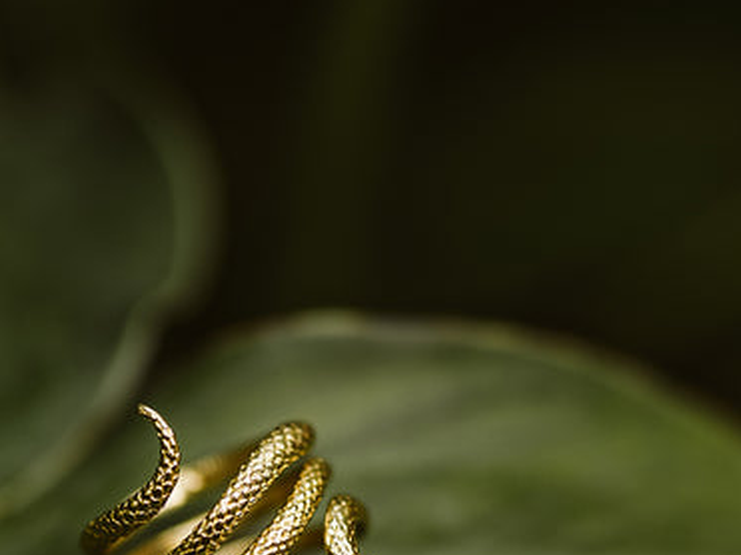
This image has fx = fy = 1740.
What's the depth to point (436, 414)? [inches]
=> about 8 inches
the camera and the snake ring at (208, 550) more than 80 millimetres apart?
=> yep
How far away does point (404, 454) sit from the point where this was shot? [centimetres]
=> about 20 centimetres
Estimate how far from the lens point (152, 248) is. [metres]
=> about 0.22 metres
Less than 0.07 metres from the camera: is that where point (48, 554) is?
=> nope
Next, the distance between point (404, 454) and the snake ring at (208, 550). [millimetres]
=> about 34 millimetres
